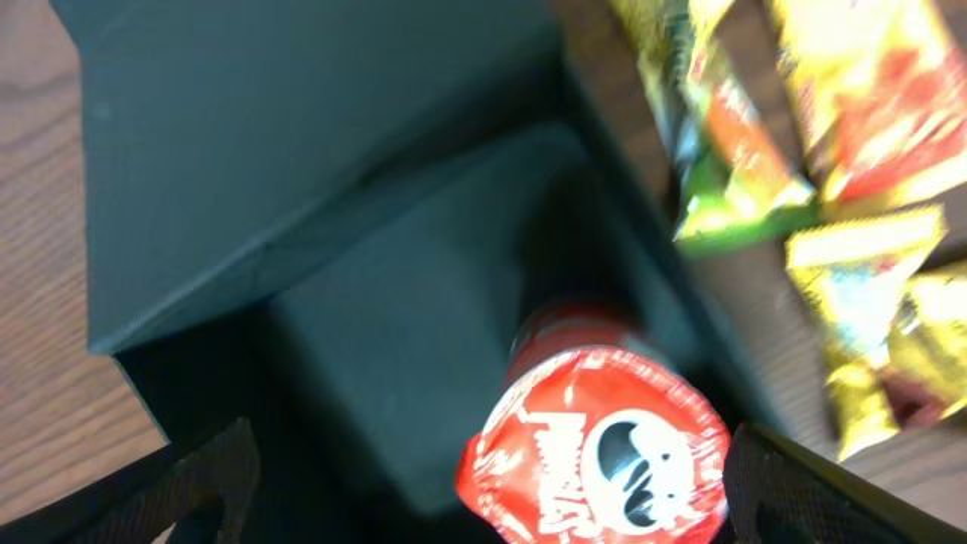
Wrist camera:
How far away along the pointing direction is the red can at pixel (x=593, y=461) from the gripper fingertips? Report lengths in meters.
about 0.029 meters
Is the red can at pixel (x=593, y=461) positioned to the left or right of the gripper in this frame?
right
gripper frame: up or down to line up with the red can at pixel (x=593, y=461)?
down
